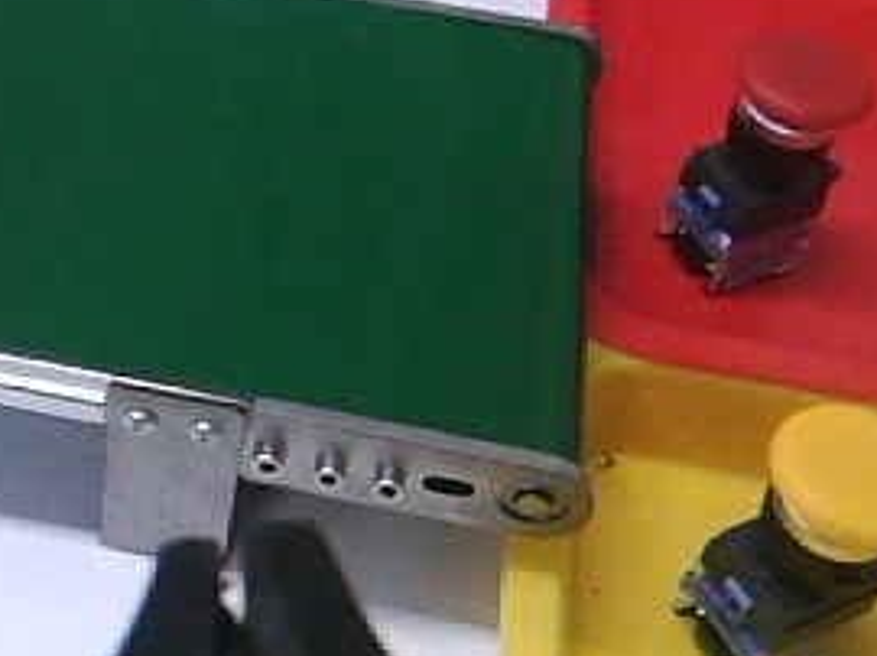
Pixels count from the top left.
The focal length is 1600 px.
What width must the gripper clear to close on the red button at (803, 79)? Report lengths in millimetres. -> 35 millimeters, roughly.
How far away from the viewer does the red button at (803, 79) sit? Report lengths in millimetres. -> That's 445 millimeters.
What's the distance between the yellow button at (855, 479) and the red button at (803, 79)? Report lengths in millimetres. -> Approximately 133 millimeters.
